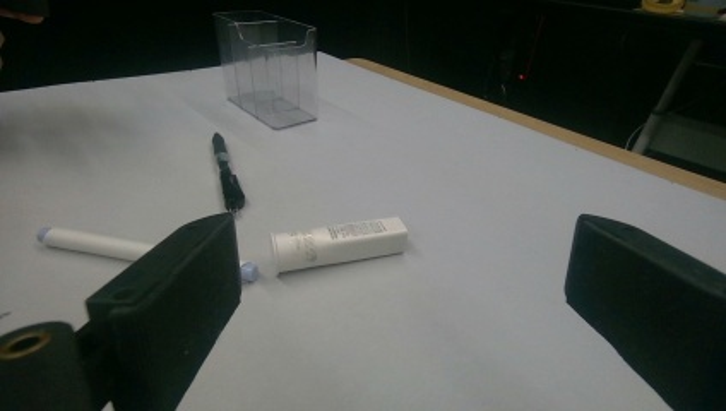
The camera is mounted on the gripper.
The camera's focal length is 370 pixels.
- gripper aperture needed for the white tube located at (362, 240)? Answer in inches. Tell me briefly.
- About 0.9 inches, judging by the image.
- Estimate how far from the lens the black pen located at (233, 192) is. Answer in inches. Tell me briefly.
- Somewhere near 11.5 inches.
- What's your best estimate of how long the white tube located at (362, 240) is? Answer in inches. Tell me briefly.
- Best guess, 3.4 inches.
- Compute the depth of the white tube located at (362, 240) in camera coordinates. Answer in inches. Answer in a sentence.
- I'd estimate 9.4 inches.
